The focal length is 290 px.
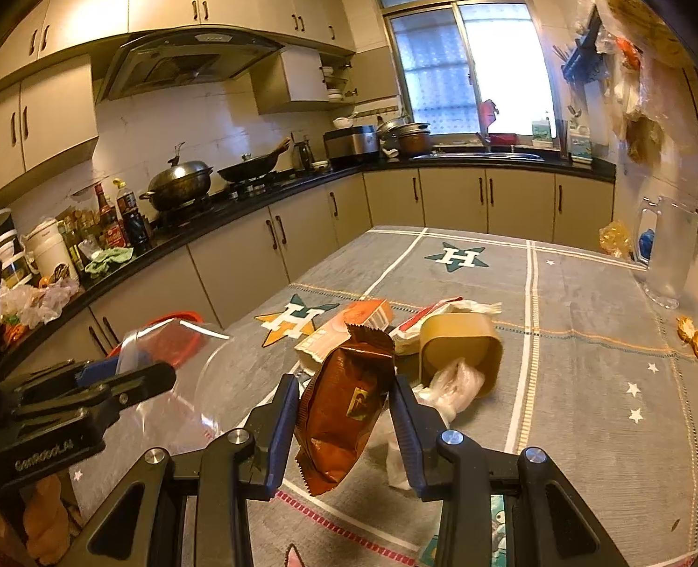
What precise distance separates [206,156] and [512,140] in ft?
6.086

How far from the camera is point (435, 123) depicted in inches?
72.85

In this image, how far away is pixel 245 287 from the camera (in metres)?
1.068

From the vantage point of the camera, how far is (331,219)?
4.805 ft

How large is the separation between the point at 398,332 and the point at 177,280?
2.698 ft

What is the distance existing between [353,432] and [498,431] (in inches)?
5.53

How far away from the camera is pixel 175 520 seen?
0.045 m

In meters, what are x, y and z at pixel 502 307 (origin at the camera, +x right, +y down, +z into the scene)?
(0.182, 0.025, 0.305)

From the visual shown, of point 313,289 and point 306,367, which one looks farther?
point 313,289

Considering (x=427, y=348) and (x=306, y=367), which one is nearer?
(x=427, y=348)

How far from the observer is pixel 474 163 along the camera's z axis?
4.153 ft

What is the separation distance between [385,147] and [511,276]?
5.962 ft

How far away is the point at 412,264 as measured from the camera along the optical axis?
1.439 feet

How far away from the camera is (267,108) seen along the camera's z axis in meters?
1.495

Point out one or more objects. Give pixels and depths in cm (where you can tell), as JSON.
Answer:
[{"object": "brown snack wrapper", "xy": [347, 405], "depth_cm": 10.1}, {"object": "tan cup", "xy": [459, 349], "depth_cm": 19.0}, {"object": "clear jug", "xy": [669, 251]}]

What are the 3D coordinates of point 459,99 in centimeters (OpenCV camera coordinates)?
(80.6, -136.3, 166.0)

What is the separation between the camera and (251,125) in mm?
1533

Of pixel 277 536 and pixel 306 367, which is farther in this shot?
pixel 306 367
